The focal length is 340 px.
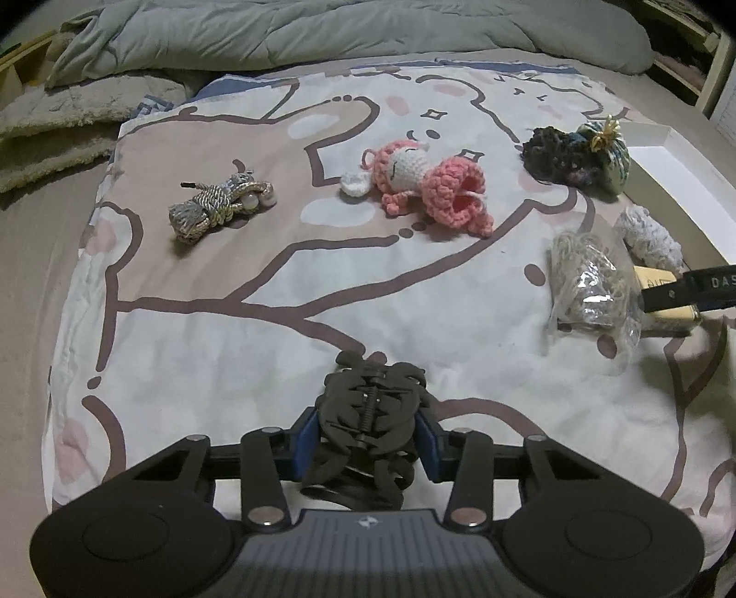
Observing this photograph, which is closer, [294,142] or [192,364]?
[192,364]

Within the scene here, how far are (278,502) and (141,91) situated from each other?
25.00 inches

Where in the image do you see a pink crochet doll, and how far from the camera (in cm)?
(422,183), 25.0 cm

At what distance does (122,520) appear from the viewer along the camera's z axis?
48mm

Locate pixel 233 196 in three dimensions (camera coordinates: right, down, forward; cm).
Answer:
(-11.8, -12.3, 27.0)

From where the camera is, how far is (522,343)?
0.22m

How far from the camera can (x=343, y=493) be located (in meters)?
0.14

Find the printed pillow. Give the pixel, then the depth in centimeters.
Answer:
(275, 359), 21.8 centimeters

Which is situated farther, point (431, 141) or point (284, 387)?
point (431, 141)

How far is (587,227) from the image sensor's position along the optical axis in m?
0.28

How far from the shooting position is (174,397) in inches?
7.84

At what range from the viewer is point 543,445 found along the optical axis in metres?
0.09

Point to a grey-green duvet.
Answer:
(322,33)

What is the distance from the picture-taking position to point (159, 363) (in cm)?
21.0

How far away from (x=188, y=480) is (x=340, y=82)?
20.39 inches

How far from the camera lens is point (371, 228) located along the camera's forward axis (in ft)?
0.90

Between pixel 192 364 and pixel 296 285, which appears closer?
pixel 192 364

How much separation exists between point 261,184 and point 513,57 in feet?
2.46

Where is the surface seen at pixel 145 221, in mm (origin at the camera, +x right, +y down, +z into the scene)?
(-223, -114, 279)

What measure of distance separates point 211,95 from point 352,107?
219mm
